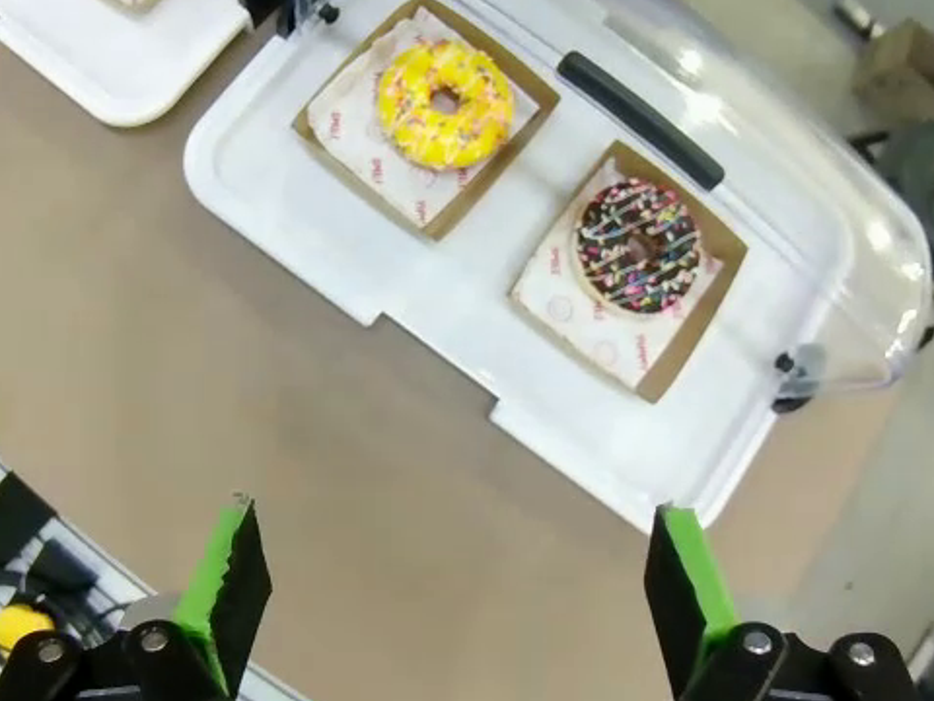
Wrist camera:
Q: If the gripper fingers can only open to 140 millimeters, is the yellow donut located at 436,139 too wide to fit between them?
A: no
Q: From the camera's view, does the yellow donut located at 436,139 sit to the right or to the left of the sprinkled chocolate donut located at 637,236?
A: left
